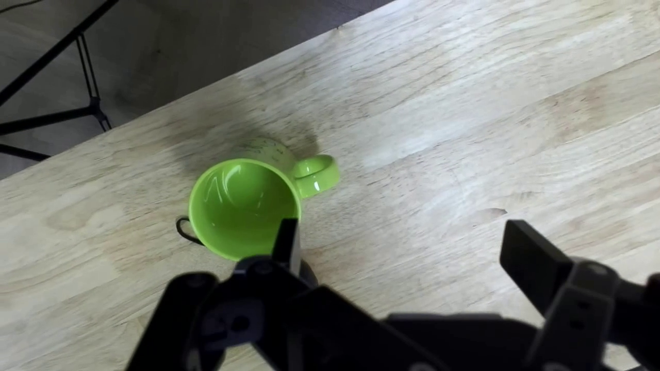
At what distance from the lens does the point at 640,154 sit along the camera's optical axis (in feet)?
1.289

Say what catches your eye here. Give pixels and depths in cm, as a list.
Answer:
- mug (245,201): 37.7 cm

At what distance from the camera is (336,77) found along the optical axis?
14.00 inches

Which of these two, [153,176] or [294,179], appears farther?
[153,176]

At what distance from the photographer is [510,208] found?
0.405 m

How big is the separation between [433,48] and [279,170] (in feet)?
0.625

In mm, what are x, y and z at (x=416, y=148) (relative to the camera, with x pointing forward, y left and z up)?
(380, -86, 39)

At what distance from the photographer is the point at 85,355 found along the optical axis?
1.429ft

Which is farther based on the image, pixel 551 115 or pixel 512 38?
pixel 551 115

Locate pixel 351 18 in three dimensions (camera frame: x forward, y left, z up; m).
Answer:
(0.970, -0.051, 0.434)

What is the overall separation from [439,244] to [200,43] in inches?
33.29

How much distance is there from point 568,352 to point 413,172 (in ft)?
1.047

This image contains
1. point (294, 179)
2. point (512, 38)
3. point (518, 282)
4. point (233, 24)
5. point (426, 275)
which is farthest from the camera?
point (233, 24)

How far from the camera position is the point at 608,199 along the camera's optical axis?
407 millimetres

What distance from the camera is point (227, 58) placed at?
3.251 ft

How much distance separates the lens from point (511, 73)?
0.361 m

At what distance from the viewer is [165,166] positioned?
0.374 metres

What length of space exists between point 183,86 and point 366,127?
79.5 cm
